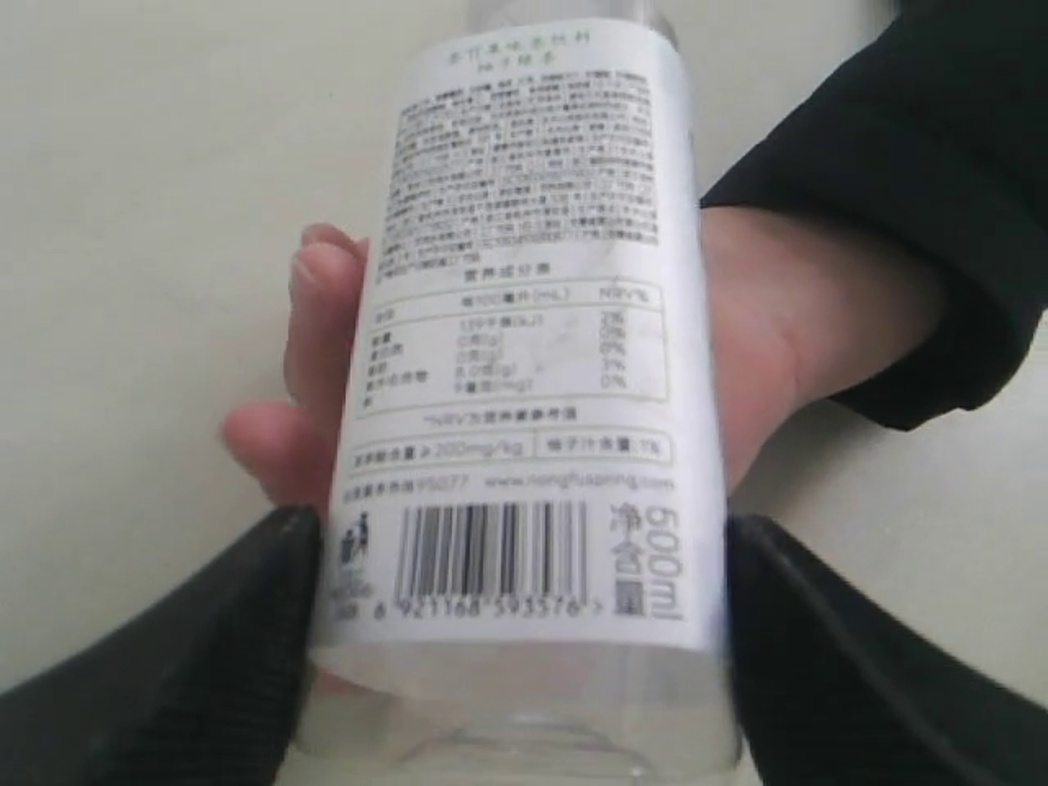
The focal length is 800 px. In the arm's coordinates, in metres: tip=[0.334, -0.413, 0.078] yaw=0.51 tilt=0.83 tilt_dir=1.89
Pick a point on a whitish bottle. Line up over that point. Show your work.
Whitish bottle: at (541, 328)
Spot straight below the gripper: (531, 571)
Gap right in the image ≈ -0.004 m
Gap up in the image ≈ 0.027 m
Image right, in the arm's axes = (cos(yaw), sin(yaw)) = (cos(0.51), sin(0.51)) = (0.873, 0.488)
Image up, in the arm's axes = (-sin(yaw), cos(yaw)) = (-0.488, 0.873)
Move = gap right × image right + gap up × image up = -0.004 × (0.873, 0.488) + 0.027 × (-0.488, 0.873) = (-0.017, 0.022) m
New position = tip + move = (0.334, -0.413) + (-0.017, 0.022) = (0.317, -0.391) m
Length of the move = √((-0.017)² + 0.022²) = 0.028 m
Already lined up (within 0.02 m)? 0.028 ≥ 0.02, so no
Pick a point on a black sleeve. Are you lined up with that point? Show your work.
Black sleeve: at (885, 197)
Spot straight below the gripper: (531, 571)
Gap right in the image ≈ 0.089 m
Gap up in the image ≈ 0.093 m
Image right, in the arm's axes = (cos(yaw), sin(yaw)) = (cos(0.51), sin(0.51)) = (0.873, 0.488)
Image up, in the arm's axes = (-sin(yaw), cos(yaw)) = (-0.488, 0.873)
Move = gap right × image right + gap up × image up = 0.089 × (0.873, 0.488) + 0.093 × (-0.488, 0.873) = (0.032, 0.125) m
New position = tip + move = (0.334, -0.413) + (0.032, 0.125) = (0.366, -0.288) m
Length of the move = √(0.032² + 0.125²) = 0.129 m
Lined up (within 0.02 m)? 0.129 ≥ 0.02, so no
